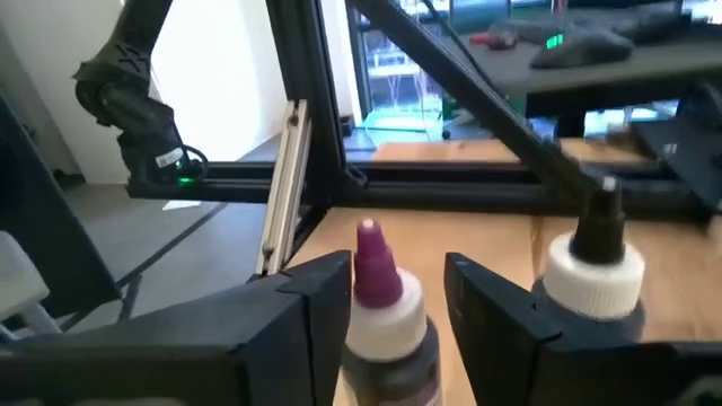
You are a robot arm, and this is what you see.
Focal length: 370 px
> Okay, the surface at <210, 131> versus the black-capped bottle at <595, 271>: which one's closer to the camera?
black-capped bottle at <595, 271>
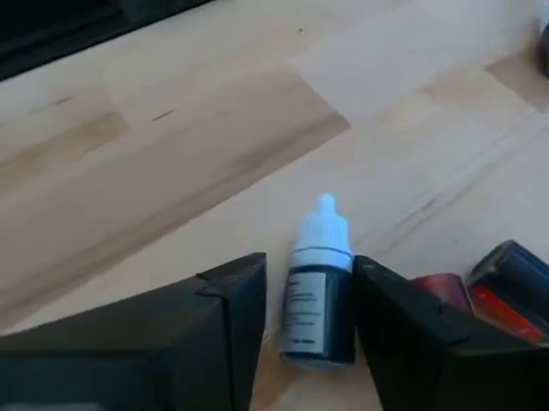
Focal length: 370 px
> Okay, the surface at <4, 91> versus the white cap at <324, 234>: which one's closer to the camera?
white cap at <324, 234>
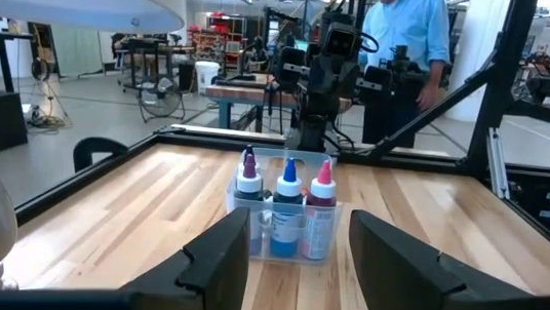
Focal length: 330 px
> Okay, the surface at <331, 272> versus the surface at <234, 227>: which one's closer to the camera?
surface at <234, 227>
